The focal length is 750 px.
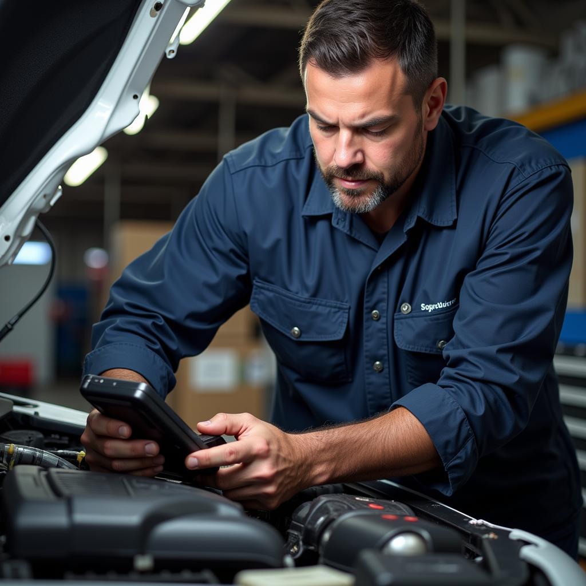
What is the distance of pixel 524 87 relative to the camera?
12.5 feet

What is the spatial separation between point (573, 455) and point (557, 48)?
4055 millimetres

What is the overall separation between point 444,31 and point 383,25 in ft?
12.7

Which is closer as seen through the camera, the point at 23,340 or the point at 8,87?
the point at 8,87

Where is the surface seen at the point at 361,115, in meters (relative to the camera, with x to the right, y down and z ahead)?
(0.11, -0.27, 1.16)

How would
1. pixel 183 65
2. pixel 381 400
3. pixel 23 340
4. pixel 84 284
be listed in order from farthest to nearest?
pixel 84 284
pixel 23 340
pixel 183 65
pixel 381 400

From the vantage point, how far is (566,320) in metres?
3.59

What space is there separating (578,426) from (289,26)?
3.03 metres

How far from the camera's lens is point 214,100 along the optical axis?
6.88 metres

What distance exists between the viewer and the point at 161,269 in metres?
1.40

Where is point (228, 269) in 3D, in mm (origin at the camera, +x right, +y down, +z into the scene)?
(-124, -44, 1424)

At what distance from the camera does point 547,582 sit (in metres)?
0.77

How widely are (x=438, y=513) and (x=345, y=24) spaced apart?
0.77 m

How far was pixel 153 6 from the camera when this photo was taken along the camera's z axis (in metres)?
1.11

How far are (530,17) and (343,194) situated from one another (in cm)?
417

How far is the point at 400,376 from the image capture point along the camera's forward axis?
134 centimetres

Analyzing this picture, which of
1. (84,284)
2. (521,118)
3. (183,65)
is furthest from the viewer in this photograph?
(84,284)

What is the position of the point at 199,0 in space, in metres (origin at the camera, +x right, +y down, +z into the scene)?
(-0.14, -0.44, 1.11)

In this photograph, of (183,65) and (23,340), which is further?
(23,340)

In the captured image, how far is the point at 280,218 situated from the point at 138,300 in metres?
0.31

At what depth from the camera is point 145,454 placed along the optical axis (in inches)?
39.9

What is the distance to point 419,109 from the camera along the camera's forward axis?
1254mm

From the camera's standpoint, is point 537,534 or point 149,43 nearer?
point 149,43
